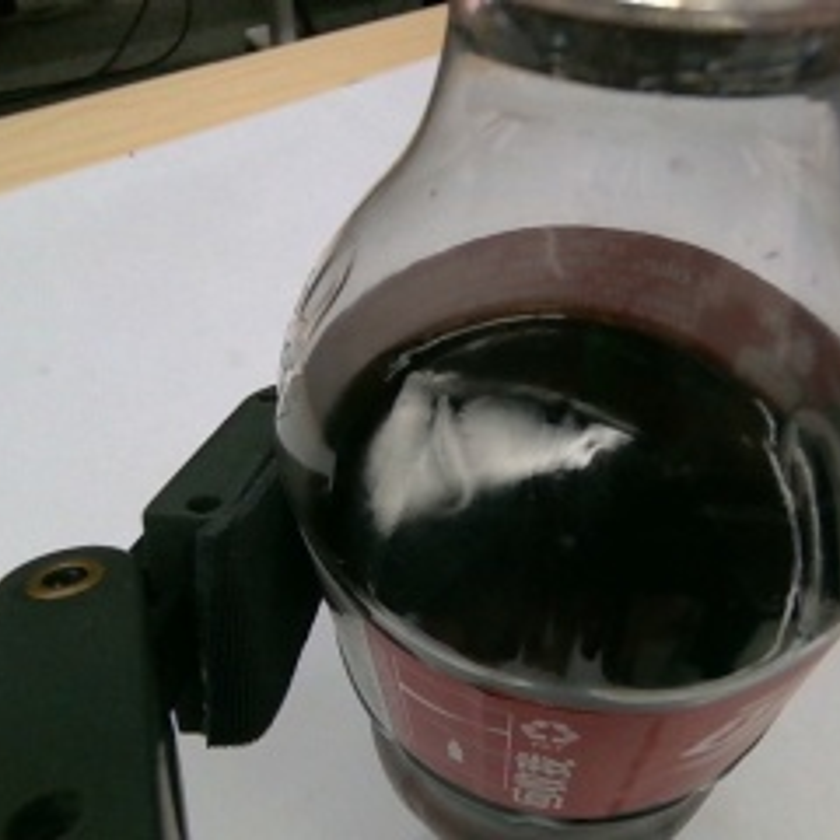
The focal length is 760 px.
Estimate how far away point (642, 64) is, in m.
0.055
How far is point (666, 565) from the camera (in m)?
0.064
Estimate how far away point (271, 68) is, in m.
0.434
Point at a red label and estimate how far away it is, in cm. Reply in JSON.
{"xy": [561, 761], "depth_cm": 7.7}
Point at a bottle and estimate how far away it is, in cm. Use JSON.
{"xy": [607, 418], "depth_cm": 6.4}
